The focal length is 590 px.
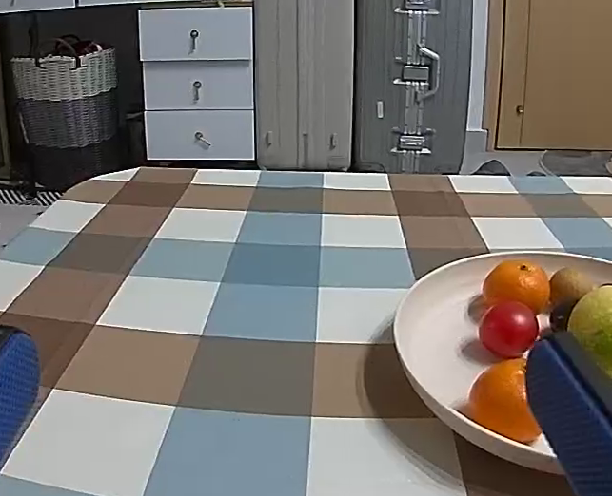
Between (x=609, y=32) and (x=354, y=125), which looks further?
(x=609, y=32)

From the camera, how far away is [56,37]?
198.0cm

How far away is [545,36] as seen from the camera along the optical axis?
2126 mm

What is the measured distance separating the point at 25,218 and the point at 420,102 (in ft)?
4.033

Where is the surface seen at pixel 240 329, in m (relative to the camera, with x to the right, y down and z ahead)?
(-0.038, 0.048, 0.341)

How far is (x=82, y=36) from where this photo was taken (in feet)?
6.468

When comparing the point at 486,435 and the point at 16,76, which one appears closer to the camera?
the point at 486,435

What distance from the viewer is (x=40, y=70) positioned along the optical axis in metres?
1.637

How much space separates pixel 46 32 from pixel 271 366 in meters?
2.107

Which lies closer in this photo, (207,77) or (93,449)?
(93,449)

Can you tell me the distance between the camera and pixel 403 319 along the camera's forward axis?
1.010 feet

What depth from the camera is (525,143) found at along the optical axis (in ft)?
7.627

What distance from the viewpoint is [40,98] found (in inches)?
66.26

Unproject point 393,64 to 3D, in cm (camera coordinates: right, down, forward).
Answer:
(26.2, -53.8, 165.6)

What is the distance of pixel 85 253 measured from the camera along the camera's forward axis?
41.8 cm

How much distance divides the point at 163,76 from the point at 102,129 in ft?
0.956

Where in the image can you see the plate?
[424, 353]

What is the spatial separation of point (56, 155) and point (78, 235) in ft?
4.888
